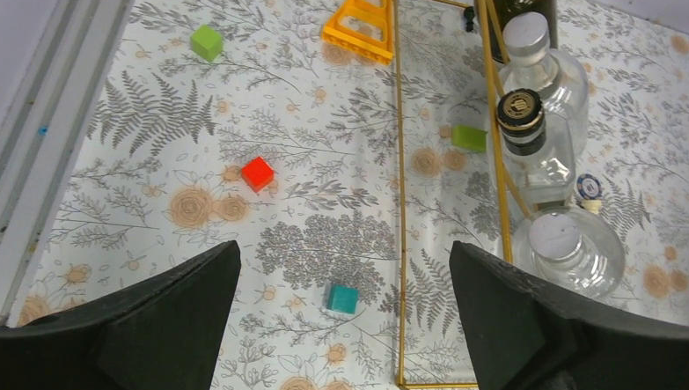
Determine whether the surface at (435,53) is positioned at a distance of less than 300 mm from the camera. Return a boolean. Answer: false
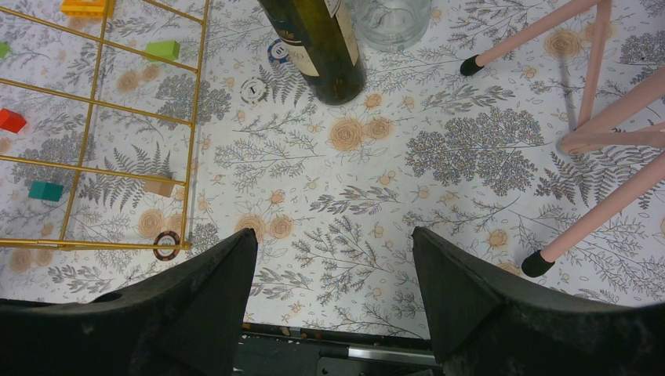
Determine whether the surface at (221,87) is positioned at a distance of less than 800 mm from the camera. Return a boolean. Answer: true
